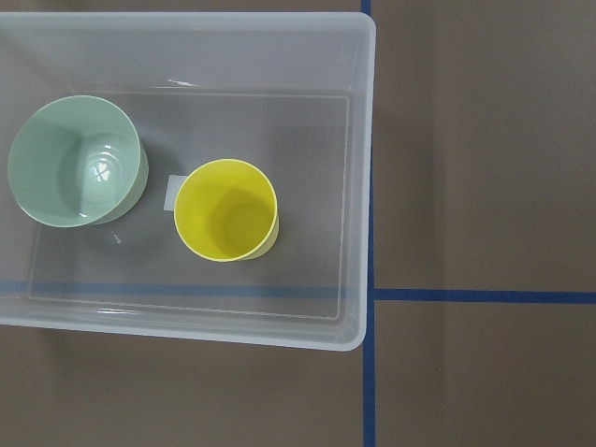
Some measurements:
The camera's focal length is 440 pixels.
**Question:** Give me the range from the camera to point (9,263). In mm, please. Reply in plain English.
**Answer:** In this image, the depth of point (9,263) is roughly 389 mm.

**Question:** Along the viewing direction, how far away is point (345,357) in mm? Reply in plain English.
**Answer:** Measured from the camera, point (345,357) is 372 mm away.

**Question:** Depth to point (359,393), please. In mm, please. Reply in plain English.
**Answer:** Point (359,393) lies at roughly 365 mm from the camera.

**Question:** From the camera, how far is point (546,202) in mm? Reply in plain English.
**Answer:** Along the camera's viewing axis, point (546,202) is 382 mm out.

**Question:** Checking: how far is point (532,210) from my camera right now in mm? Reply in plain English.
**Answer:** The range from the camera to point (532,210) is 382 mm.

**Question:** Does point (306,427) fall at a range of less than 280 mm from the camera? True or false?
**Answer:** False.

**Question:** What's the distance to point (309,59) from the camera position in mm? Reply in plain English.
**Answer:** Along the camera's viewing axis, point (309,59) is 378 mm out.

